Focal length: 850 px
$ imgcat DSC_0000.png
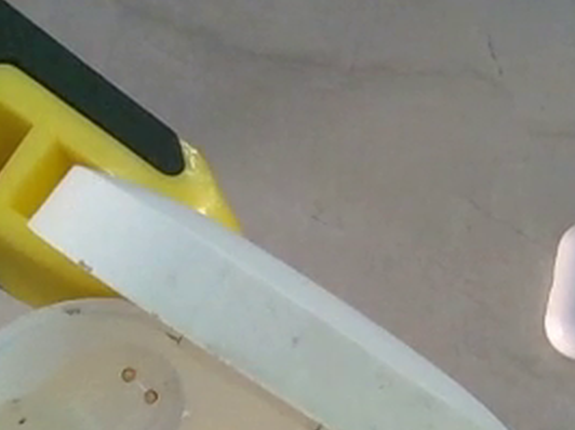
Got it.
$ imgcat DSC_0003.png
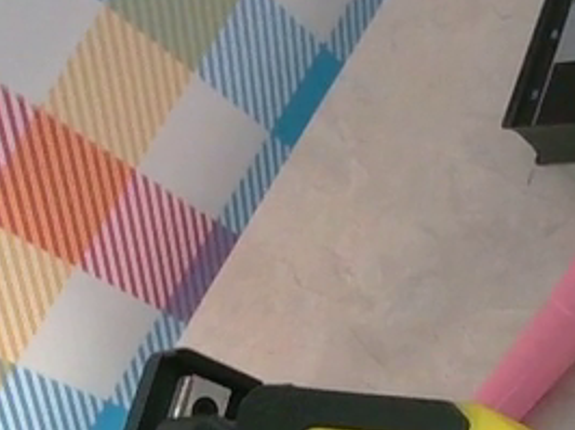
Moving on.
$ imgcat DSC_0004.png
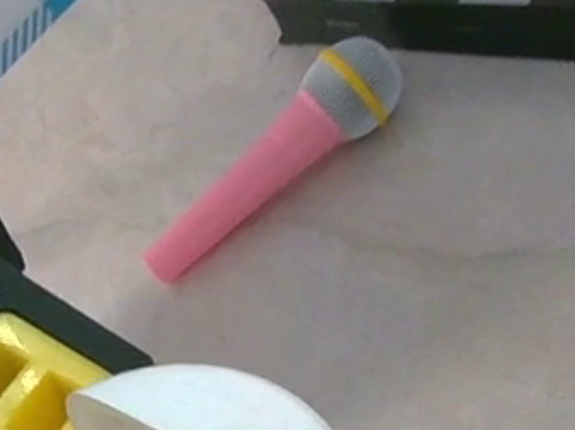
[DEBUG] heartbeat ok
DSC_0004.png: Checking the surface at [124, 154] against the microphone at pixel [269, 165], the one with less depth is the microphone at pixel [269, 165].
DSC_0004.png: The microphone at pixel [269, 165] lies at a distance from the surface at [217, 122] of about 9cm.
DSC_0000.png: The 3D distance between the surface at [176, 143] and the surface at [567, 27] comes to 33cm.
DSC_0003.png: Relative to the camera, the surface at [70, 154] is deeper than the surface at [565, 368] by 23cm.
